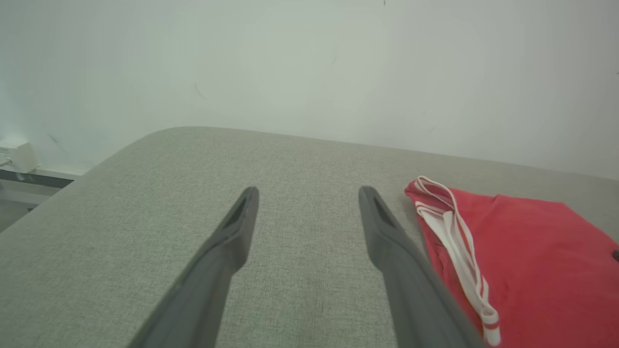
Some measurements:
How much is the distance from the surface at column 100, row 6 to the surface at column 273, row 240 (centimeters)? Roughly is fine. roughly 68cm
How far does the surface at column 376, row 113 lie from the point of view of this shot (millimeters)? roughly 614mm
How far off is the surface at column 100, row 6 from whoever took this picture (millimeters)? roughly 533mm
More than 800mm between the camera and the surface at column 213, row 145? no
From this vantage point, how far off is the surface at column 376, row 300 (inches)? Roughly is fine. roughly 8in
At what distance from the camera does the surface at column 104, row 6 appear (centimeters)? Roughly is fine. roughly 53cm
